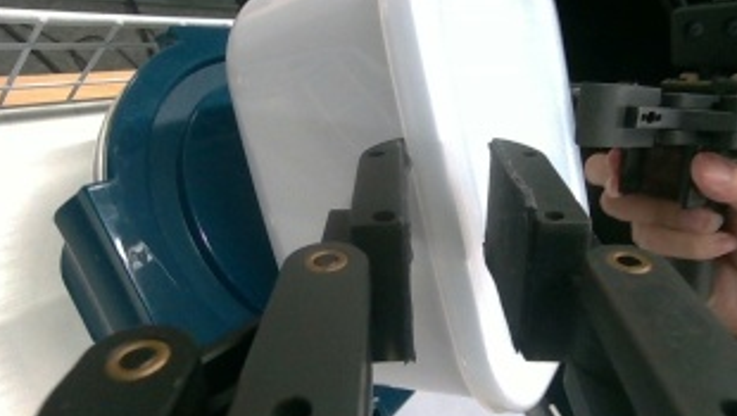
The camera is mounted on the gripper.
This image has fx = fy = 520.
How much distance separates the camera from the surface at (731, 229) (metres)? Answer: approximately 0.233 metres
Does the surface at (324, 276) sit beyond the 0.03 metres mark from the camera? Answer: yes
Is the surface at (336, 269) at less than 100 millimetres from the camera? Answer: yes
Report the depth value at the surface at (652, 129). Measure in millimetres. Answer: approximately 192 millimetres
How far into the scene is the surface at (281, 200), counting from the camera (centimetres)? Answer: approximately 16.3 centimetres
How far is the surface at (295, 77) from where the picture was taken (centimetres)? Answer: approximately 14.2 centimetres
